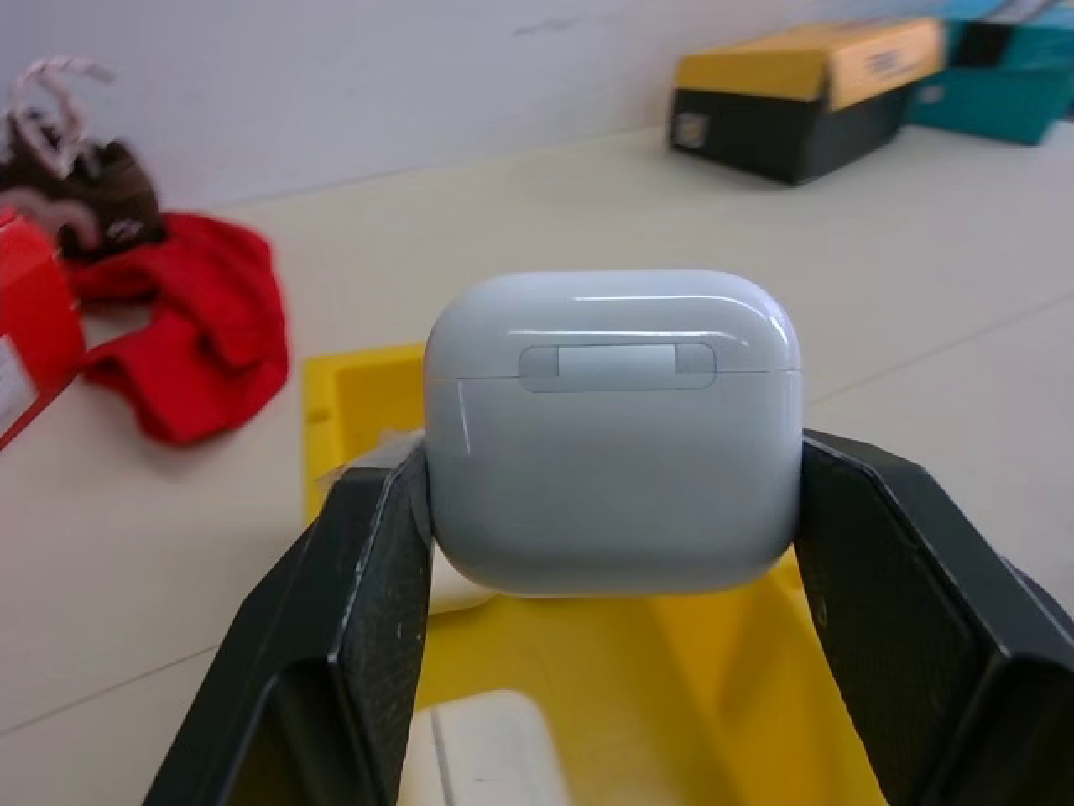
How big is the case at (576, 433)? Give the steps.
Real size ≈ 5.0 cm
Endpoints: (426, 438), (802, 427)
Apparent size = √((802 − 426)² + (438 − 427)²) = 376 px
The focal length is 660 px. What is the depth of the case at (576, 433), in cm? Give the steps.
Depth = focal length × real size / apparent size = 660 × 5.0 / 376 = 8.8 cm
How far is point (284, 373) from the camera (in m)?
0.353
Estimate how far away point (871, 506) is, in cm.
7.2
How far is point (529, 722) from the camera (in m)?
0.182
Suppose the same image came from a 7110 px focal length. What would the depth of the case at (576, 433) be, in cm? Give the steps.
Depth = focal length × real size / apparent size = 7110 × 5.0 / 376 = 94.5 cm
